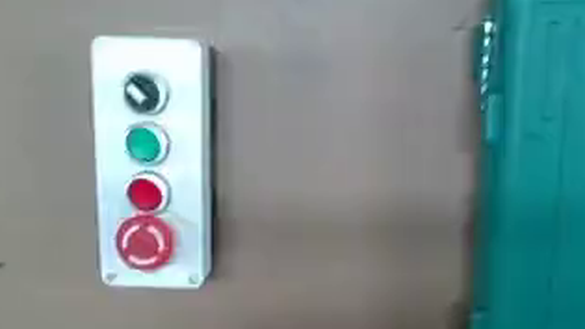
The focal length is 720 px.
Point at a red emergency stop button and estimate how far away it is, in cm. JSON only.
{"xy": [145, 236], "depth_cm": 47.9}
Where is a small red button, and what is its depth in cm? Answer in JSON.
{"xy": [145, 192], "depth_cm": 47.9}
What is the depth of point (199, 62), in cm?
46.9
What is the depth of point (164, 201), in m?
0.48
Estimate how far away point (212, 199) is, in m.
0.56
